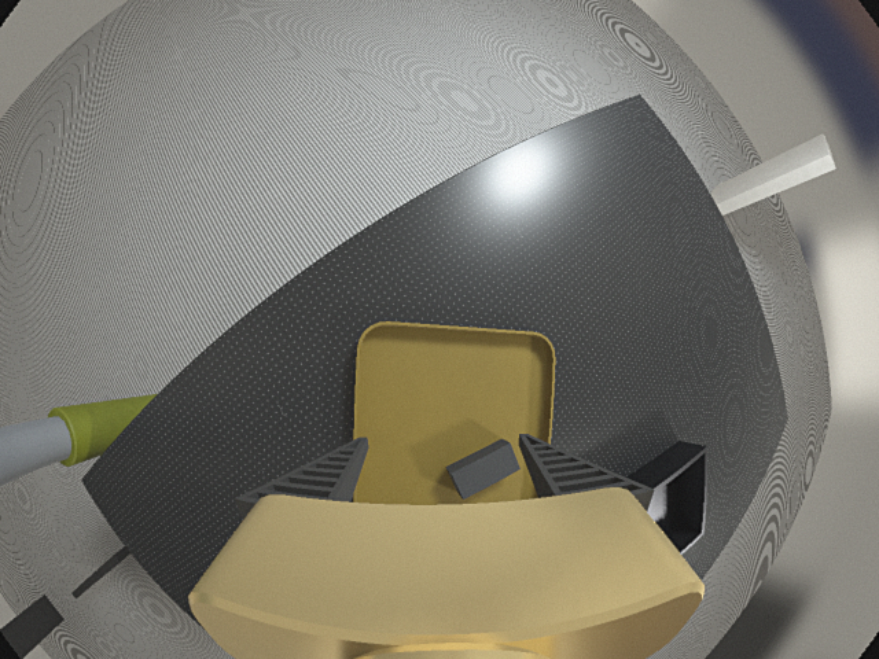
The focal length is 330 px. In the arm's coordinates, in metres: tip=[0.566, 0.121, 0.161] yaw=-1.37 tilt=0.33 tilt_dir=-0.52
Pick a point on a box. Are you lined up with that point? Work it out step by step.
Box: at (484, 468)
Going straight down, the gripper lands at: (400, 396)
Gap right in the image ≈ 0.091 m
Gap up in the image ≈ -0.087 m
Image right, in the arm's axes = (cos(yaw), sin(yaw)) = (cos(-1.37), sin(-1.37)) = (0.199, -0.980)
Image up, in the arm's axes = (-sin(yaw), cos(yaw)) = (0.980, 0.199)
Move = gap right × image right + gap up × image up = 0.091 × (0.199, -0.980) + (-0.087) × (0.980, 0.199) = (-0.067, -0.106) m
Goal = tip + move = (0.566, 0.121) + (-0.067, -0.106) = (0.499, 0.015) m
Length of the move = √((-0.067)² + (-0.106)²) = 0.125 m
Lined up (within 0.02 m)? 0.125 ≥ 0.02, so no
